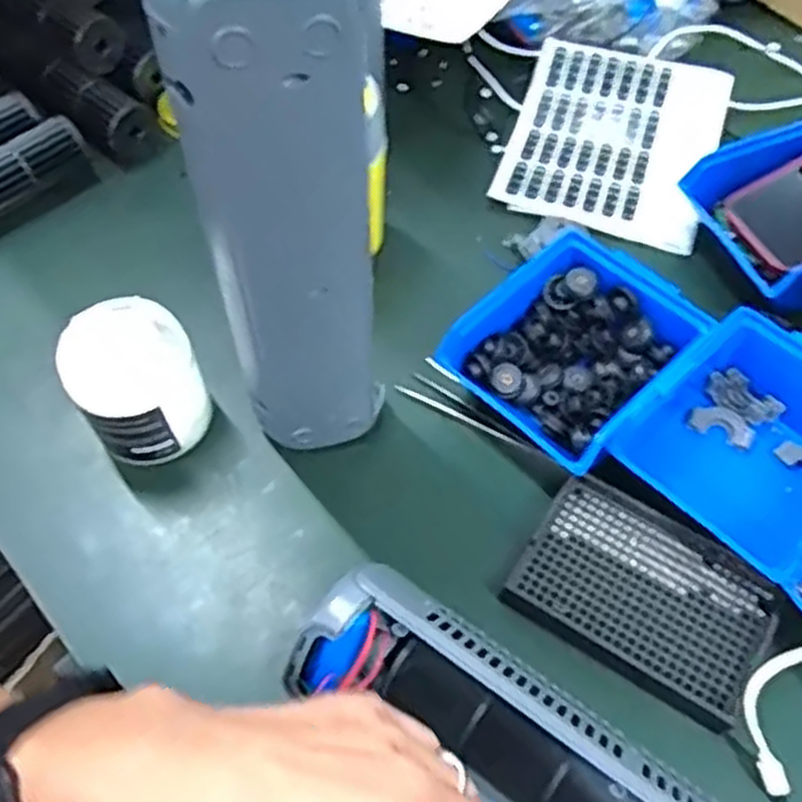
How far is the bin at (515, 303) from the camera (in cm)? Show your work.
Edge pixels: (644, 266), (509, 424)
Real size: about 13.2 cm
Size in the image = sqrt((644 - 509)^2 + (424 - 266)^2) = 208 px
Focal length: about 810 px
Depth = focal length * real size / size in the image = 810 * 13.2 / 208 = 51.4 cm
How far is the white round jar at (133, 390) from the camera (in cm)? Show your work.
Edge pixels: (103, 300), (162, 464)
Real size: about 10.8 cm
Size in the image = sqrt((162 - 103)^2 + (464 - 300)^2) = 174 px
Depth = focal length * real size / size in the image = 810 * 10.8 / 174 = 50.3 cm
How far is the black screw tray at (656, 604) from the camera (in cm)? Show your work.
Edge pixels: (534, 531), (757, 666)
Real size: about 14.6 cm
Size in the image = sqrt((757 - 534)^2 + (666 - 531)^2) = 261 px
Depth = focal length * real size / size in the image = 810 * 14.6 / 261 = 45.3 cm
